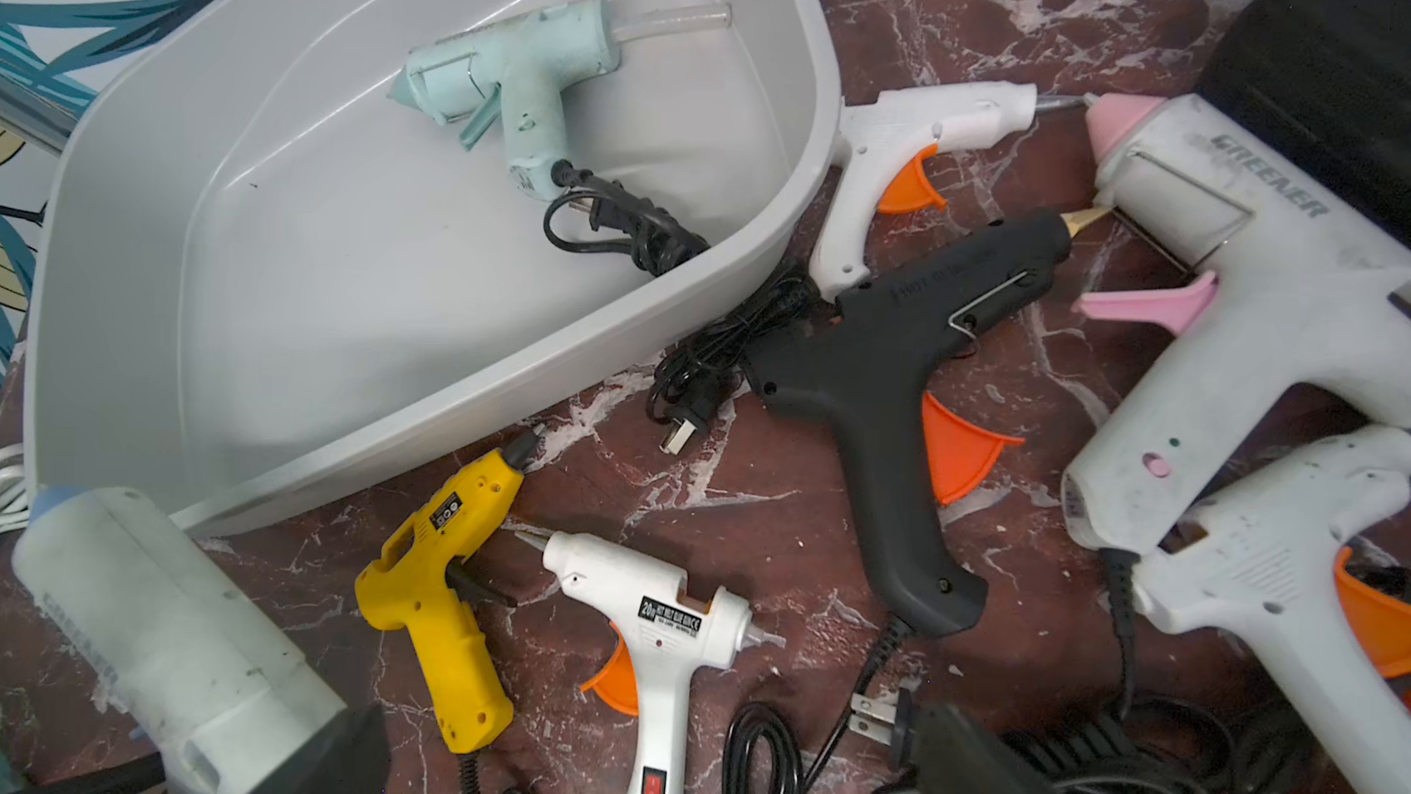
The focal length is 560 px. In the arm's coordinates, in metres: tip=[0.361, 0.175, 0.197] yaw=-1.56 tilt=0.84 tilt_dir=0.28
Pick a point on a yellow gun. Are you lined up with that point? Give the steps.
Yellow gun: at (408, 587)
Going straight down, the gripper lands at: (760, 666)
Gap right in the image ≈ -0.178 m
Gap up in the image ≈ 0.032 m
Image right, in the arm's axes = (cos(yaw), sin(yaw)) = (cos(-1.56), sin(-1.56)) = (0.011, -1.000)
Image up, in the arm's axes = (-sin(yaw), cos(yaw)) = (1.000, 0.011)
Move = gap right × image right + gap up × image up = -0.178 × (0.011, -1.000) + 0.032 × (1.000, 0.011) = (0.030, 0.178) m
Goal = tip + move = (0.361, 0.175) + (0.030, 0.178) = (0.391, 0.353) m
Distance to move = √(0.030² + 0.178²) = 0.181 m
Lined up (within 0.02 m)? 0.181 ≥ 0.02, so no
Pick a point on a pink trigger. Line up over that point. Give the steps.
Pink trigger: at (1167, 307)
Going straight down, the gripper lands at: (760, 666)
Gap right in the image ≈ 0.174 m
Gap up in the image ≈ 0.132 m
Image right, in the arm's axes = (cos(yaw), sin(yaw)) = (cos(-1.56), sin(-1.56)) = (0.011, -1.000)
Image up, in the arm's axes = (-sin(yaw), cos(yaw)) = (1.000, 0.011)
Move = gap right × image right + gap up × image up = 0.174 × (0.011, -1.000) + 0.132 × (1.000, 0.011) = (0.134, -0.173) m
Goal = tip + move = (0.361, 0.175) + (0.134, -0.173) = (0.495, 0.002) m
Distance to move = √(0.134² + (-0.173)²) = 0.219 m
Already lined up (within 0.02 m)? 0.219 ≥ 0.02, so no
